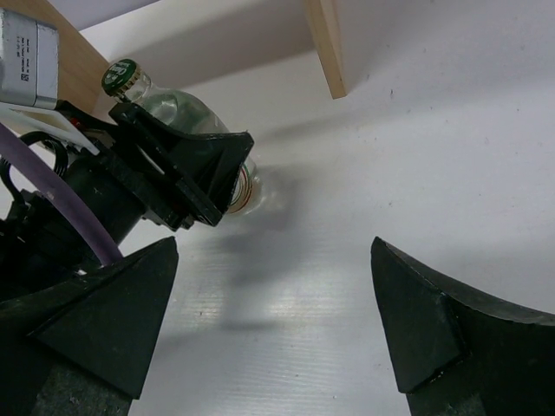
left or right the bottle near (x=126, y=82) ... Left
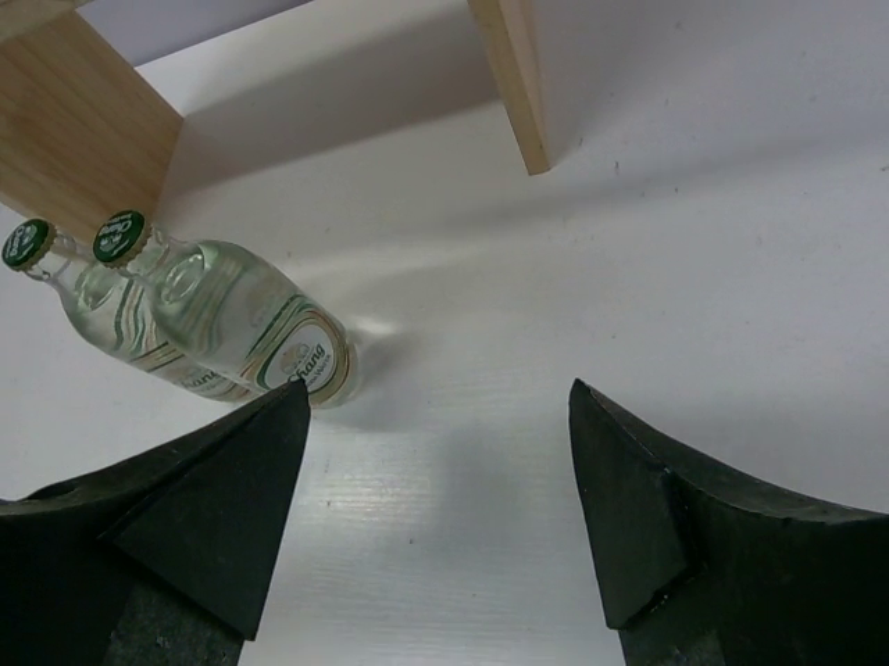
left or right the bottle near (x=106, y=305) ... Left
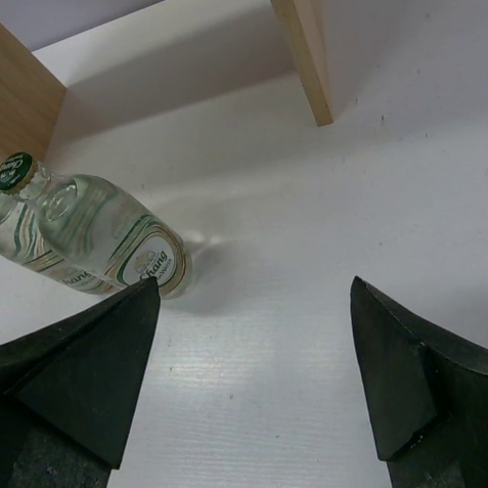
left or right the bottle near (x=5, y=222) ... Left
